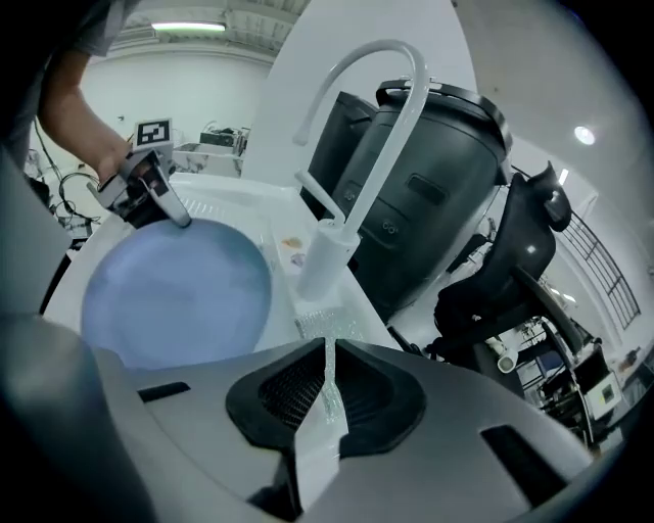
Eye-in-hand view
Check: the spot at x=380, y=375 nearer than 10 centimetres to camera? True or false?
Answer: True.
How far away does the spot at x=217, y=220 sit from the point where this was shot (centimeters)? Round it. Spell it out.
Answer: Thirty-four centimetres.
The spot at x=282, y=366 is how far from the camera (centimeters)? Round it. Spell it out.
Answer: Seven centimetres.
In this image, is the spot at x=299, y=209 over 70 centimetres away from the camera? True or false?
Answer: False.
Say which is nearer to the lens: the spot at x=340, y=312 or the spot at x=438, y=158.
Answer: The spot at x=340, y=312.
If you measured straight from the spot at x=438, y=158 to the spot at x=380, y=375 with a ruler, what would you get (centimeters)? Round it. Spell it out.
Answer: Fifty-three centimetres.
Give an estimate of the distance between the spot at x=282, y=366 and the spot at x=340, y=312. (in centimeters) Round it. Spell it out.
Answer: Fifteen centimetres.
What's the as-the-crow-flies distance from the spot at x=201, y=161 to the spot at x=217, y=220 (centimeters)? Round it. Spell it out.
Answer: Fifty-five centimetres.
